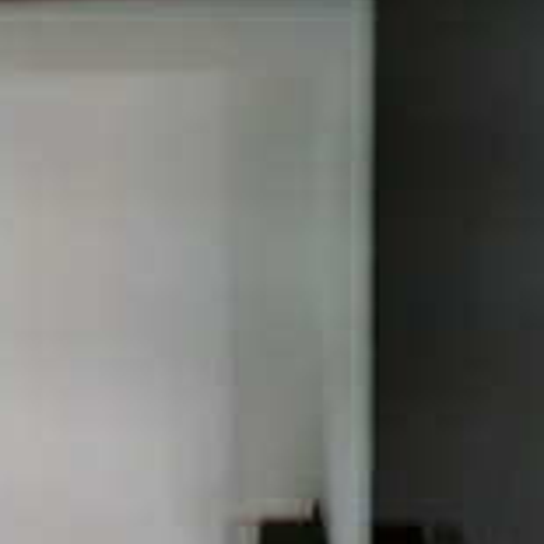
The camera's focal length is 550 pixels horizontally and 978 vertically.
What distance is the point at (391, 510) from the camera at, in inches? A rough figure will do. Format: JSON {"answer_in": 8}
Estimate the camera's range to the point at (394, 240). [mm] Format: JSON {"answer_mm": 183}
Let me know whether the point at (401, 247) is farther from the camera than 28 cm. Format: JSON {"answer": false}
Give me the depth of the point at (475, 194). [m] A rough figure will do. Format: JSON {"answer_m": 0.18}
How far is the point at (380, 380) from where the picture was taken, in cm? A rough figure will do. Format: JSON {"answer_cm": 19}
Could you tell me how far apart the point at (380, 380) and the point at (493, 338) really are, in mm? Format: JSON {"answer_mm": 39}
